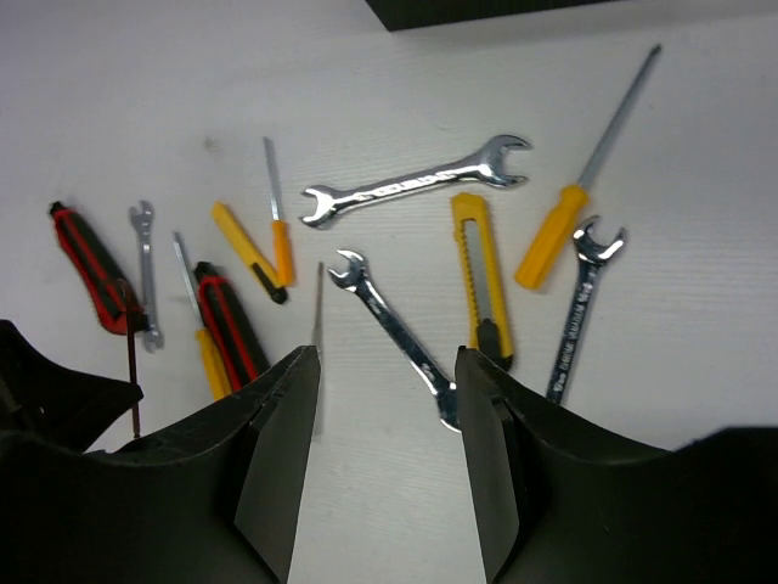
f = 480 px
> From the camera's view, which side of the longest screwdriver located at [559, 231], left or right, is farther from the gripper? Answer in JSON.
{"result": "right"}
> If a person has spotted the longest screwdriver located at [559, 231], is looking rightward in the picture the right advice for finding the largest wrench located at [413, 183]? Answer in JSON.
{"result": "no"}
